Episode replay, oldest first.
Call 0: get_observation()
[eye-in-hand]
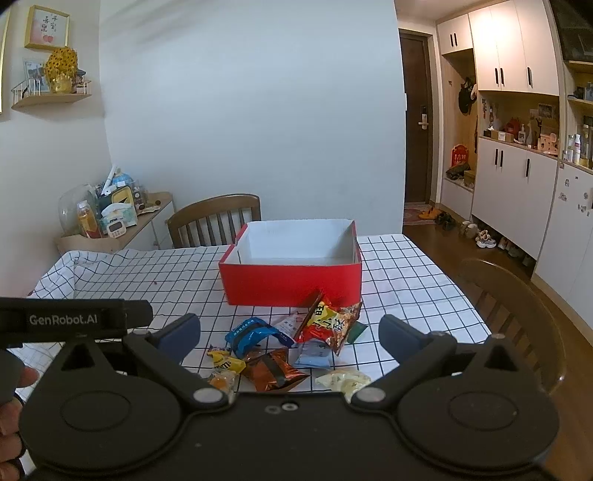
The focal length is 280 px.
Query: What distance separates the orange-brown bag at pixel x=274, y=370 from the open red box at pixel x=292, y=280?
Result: 198 mm
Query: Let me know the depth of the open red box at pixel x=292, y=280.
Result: 527 mm
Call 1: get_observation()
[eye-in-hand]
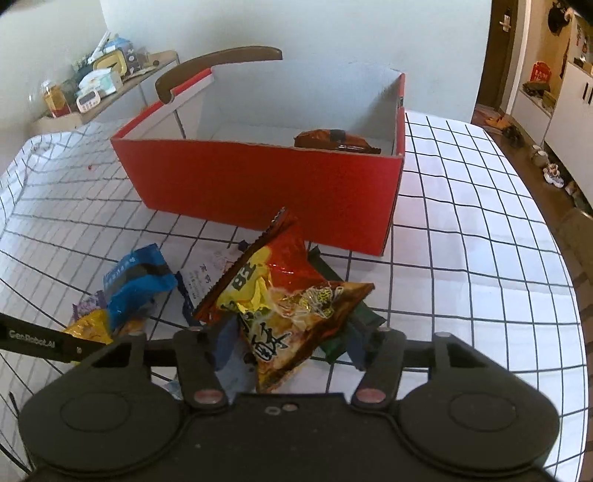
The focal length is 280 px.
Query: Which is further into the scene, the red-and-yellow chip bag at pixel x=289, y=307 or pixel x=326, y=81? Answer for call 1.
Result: pixel x=326, y=81
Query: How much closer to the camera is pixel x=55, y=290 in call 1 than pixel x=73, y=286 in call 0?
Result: 408 mm
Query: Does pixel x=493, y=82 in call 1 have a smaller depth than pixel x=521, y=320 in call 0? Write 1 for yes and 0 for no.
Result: 0
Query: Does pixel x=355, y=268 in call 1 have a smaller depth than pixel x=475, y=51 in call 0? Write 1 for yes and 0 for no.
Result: 1
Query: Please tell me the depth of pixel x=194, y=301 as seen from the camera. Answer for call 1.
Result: 213 mm
